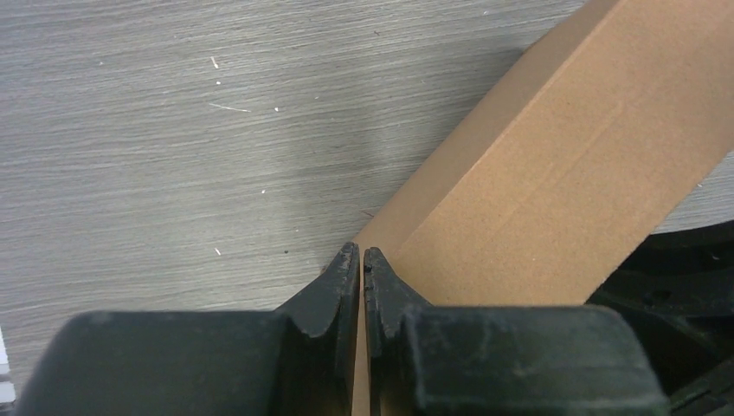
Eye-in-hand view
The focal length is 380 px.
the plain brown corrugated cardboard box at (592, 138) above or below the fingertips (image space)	above
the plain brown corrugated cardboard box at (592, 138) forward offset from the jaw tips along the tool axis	3.2 centimetres
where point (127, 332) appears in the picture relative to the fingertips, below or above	below
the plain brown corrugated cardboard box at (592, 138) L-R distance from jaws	9.1 centimetres to the right
